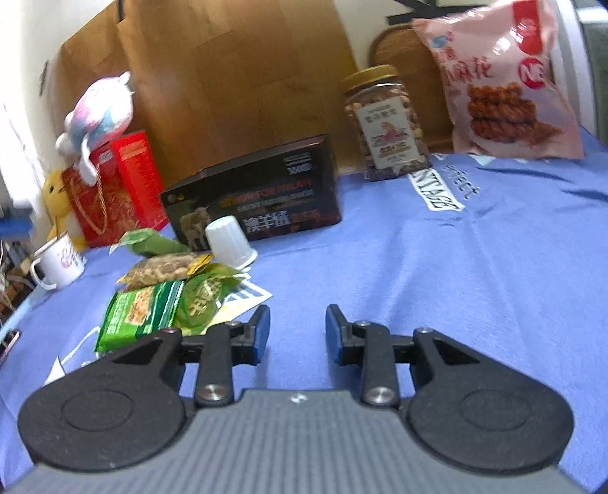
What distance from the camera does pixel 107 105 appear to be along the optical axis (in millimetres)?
380

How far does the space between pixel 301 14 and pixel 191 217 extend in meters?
0.370

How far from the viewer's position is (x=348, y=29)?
362 mm

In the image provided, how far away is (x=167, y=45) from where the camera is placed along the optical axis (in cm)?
40.0

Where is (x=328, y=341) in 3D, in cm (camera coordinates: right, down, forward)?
(1.6, 4.9, 13.5)

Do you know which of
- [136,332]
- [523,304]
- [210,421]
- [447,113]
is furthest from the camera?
[447,113]

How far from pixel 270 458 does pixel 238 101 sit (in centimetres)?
51.4

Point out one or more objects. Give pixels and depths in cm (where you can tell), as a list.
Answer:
- dark box (254,197): 29.2 cm
- snack packets (167,276)

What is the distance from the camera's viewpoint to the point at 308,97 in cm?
43.3

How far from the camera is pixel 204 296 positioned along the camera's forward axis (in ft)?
0.722

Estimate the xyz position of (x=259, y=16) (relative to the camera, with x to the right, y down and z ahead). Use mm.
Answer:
(-61, -380, 359)

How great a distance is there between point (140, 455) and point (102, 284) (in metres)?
0.385

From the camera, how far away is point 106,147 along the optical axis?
1.306 ft

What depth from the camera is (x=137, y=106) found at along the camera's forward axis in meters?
0.475

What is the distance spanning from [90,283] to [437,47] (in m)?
0.638

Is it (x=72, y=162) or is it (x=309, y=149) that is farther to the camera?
(x=72, y=162)

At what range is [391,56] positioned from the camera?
1.195 feet

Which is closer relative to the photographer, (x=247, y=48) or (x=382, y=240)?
(x=382, y=240)
